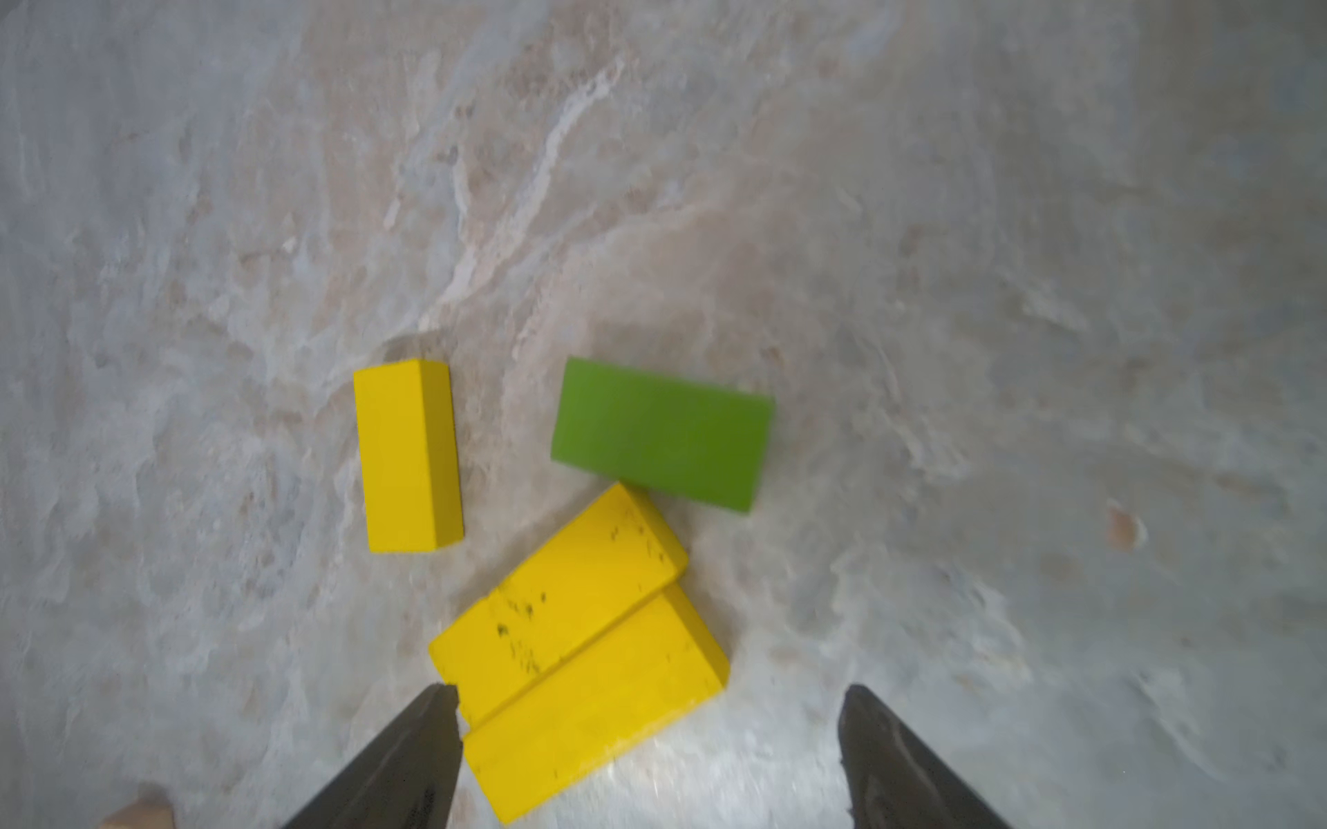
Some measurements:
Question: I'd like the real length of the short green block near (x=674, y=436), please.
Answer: about 0.061 metres

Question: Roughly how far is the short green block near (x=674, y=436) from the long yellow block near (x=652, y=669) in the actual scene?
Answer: about 0.063 metres

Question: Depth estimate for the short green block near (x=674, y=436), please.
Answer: about 0.130 metres

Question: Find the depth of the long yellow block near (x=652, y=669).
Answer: about 0.135 metres

